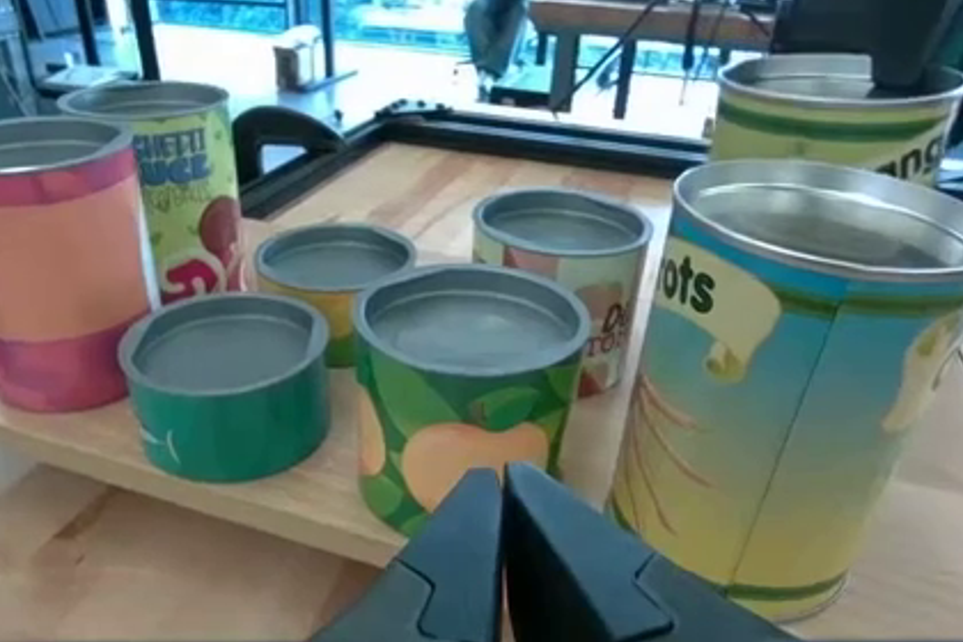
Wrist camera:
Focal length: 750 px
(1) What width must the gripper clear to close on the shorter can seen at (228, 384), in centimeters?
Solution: 5.9 cm
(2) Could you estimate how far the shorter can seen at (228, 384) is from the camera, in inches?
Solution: 9.0 in
